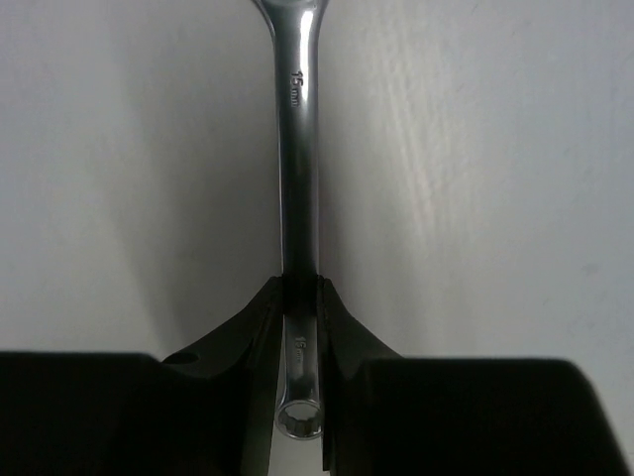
Relative to the camera, point column 64, row 254 sits at a depth of 146 mm.
Of point column 91, row 337 and the wrench at column 297, row 129, the shallower in depth is the wrench at column 297, row 129.
The estimated distance from point column 59, row 244 to the wrench at column 297, row 129 is 100 mm.
Point column 47, row 230 has a depth from the camera of 143 mm.
The Euclidean distance from point column 253, row 433 to point column 158, row 240 measures 91 mm.
The real-world distance between point column 64, row 254 and point column 47, row 230 is approximately 11 mm.
Relative to the camera, point column 59, row 244 sits at a depth of 145 mm.
